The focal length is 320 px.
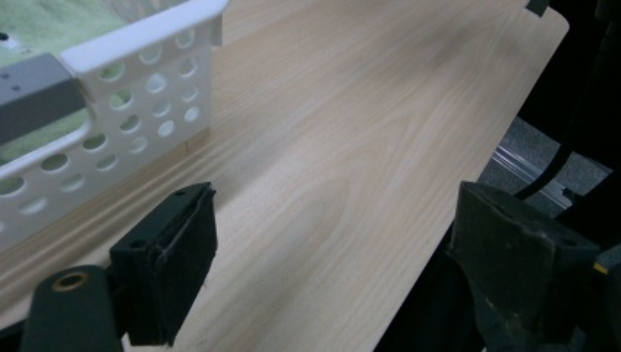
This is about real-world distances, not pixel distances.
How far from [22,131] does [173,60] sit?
5.6 cm

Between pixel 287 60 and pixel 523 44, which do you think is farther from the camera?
pixel 523 44

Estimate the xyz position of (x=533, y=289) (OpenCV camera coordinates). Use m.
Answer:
(0.046, 0.023, 0.065)

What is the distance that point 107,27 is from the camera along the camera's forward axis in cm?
14.4

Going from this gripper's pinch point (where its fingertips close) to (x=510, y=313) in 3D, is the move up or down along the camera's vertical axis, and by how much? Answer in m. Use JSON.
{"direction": "down", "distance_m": 0.024}

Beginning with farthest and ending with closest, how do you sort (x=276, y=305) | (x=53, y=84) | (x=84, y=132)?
(x=276, y=305), (x=84, y=132), (x=53, y=84)

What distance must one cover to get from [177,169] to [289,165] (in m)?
0.060

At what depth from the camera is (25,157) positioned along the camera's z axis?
0.343ft

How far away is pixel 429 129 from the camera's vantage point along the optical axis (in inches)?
9.04

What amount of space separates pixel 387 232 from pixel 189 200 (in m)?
0.127

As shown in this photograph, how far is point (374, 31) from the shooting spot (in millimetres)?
278

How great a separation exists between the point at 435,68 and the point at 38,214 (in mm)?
282

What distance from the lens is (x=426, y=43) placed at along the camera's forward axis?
28.7cm

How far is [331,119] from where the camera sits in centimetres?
21.2

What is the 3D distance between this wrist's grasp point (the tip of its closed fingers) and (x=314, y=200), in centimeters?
6.5

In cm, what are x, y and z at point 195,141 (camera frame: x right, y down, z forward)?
(-6.5, -1.9, 17.8)

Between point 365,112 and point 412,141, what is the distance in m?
0.038

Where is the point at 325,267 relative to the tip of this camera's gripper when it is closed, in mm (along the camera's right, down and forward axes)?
(-2, 38, 46)

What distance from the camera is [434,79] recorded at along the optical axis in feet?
0.859

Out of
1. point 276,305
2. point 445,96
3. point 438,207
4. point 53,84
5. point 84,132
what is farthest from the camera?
point 445,96

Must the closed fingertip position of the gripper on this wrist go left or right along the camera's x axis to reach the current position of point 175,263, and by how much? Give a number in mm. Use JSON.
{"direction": "left", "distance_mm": 38}

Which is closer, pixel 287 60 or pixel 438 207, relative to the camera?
pixel 438 207

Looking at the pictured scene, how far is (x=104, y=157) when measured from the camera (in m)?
0.136

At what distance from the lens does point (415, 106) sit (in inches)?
9.40

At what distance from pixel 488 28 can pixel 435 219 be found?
0.829 feet

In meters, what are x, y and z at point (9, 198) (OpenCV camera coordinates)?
(-0.106, 0.008, 0.111)

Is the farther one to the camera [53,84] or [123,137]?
[123,137]
